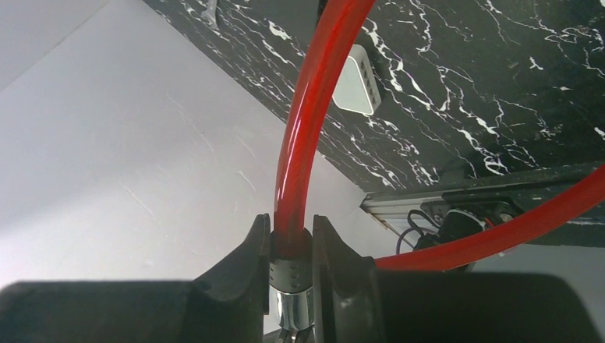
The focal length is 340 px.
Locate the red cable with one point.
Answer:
(313,106)

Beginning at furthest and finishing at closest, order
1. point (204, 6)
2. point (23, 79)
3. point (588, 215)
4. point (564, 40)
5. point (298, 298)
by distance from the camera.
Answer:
point (23, 79) > point (204, 6) > point (588, 215) > point (564, 40) > point (298, 298)

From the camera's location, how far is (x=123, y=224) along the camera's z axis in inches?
27.09

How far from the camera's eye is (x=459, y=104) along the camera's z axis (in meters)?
0.397

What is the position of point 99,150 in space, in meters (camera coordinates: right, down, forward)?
(-0.419, -0.042, 0.691)

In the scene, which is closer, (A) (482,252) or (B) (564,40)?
(A) (482,252)

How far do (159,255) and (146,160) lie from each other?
20.4 cm

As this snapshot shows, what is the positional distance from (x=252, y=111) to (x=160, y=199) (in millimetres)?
287

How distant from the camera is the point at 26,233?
632mm

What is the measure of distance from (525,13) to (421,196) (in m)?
0.404

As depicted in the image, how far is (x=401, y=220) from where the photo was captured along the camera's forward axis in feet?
2.589

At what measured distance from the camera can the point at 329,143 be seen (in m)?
0.706

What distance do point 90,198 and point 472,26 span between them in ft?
2.342

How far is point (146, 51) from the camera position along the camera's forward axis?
74.5cm

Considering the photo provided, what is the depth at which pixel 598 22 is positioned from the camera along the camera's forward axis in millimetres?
251

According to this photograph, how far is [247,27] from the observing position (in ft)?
1.775

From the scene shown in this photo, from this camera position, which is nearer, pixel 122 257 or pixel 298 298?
pixel 298 298

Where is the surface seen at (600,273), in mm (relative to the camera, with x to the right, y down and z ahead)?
(435, 148, 486)
